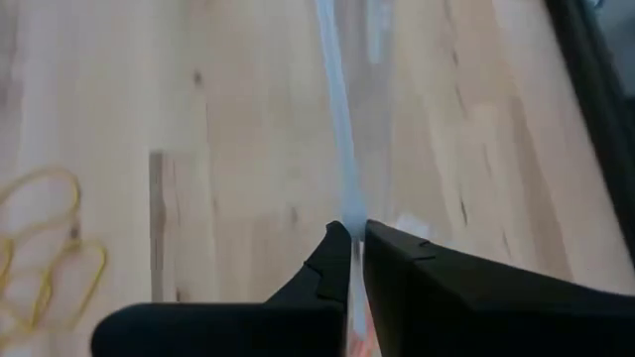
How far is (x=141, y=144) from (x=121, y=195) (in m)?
0.04

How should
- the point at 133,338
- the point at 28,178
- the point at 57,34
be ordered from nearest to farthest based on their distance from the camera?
the point at 133,338, the point at 28,178, the point at 57,34

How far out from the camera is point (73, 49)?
25.0 centimetres

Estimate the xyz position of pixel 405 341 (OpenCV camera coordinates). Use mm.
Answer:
(18, 34, 68)

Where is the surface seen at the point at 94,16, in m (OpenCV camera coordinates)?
(-0.182, -0.133, 0.258)

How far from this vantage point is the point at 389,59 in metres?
0.27

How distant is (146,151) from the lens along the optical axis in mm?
236

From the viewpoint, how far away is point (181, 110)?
0.804 ft

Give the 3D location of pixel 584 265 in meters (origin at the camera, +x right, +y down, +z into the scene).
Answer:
(0.199, 0.064, 0.238)

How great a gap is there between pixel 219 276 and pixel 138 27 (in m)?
0.21

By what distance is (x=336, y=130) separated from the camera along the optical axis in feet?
0.83

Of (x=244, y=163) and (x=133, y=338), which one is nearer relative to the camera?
(x=133, y=338)

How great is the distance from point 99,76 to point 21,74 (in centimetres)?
5.6

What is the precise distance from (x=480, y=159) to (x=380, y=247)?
8.31 inches

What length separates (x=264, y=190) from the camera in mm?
236

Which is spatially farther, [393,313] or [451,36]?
[451,36]

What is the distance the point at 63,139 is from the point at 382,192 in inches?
9.40

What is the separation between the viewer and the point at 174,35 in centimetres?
25.9

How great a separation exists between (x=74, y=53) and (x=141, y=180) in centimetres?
12.0

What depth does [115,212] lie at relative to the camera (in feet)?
0.73

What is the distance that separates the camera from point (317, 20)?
274 mm

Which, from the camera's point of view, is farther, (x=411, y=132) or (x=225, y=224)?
(x=411, y=132)

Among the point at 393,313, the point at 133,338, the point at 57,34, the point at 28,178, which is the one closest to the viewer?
the point at 133,338
